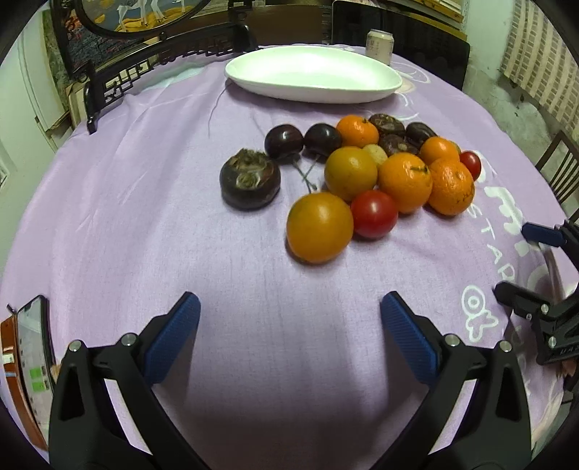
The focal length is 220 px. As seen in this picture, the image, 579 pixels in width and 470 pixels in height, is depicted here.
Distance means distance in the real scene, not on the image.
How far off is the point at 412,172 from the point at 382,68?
288 mm

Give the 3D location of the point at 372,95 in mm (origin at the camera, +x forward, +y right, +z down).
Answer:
(199, 90, -147)

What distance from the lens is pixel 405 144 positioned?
16.5cm

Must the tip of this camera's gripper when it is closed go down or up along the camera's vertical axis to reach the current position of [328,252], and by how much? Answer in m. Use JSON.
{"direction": "up", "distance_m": 0.023}

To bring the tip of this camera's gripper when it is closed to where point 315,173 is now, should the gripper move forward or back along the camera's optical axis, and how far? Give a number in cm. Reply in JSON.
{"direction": "forward", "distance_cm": 3.3}

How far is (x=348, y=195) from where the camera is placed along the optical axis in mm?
138

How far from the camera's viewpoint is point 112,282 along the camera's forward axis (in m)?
0.112

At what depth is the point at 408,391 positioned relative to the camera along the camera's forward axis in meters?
0.081

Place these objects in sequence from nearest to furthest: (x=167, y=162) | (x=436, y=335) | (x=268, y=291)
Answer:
1. (x=436, y=335)
2. (x=268, y=291)
3. (x=167, y=162)

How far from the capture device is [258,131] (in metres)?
0.195

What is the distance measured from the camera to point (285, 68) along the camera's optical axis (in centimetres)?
30.1

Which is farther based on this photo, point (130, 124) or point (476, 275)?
point (130, 124)

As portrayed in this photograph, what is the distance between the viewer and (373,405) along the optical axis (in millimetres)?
80

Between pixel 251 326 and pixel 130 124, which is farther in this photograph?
pixel 130 124

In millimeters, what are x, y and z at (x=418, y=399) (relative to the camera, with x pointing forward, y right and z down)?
(78, 70, 92)

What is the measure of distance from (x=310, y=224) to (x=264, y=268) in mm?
38

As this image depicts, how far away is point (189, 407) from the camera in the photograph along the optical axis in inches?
3.03

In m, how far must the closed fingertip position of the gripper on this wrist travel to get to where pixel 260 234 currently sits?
0.036

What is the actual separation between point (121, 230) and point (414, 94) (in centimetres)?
43.3

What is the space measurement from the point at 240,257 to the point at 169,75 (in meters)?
0.478

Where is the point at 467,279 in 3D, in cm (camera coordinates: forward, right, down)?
(11.5, 12.4, 3.5)

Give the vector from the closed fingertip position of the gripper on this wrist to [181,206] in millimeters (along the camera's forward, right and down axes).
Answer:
(15, -77, -52)

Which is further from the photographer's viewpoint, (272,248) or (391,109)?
(391,109)

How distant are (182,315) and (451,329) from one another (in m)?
0.149

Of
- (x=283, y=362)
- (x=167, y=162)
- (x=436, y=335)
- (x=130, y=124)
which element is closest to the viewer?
(x=436, y=335)

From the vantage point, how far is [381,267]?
0.123 meters

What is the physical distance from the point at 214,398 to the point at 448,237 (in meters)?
0.181
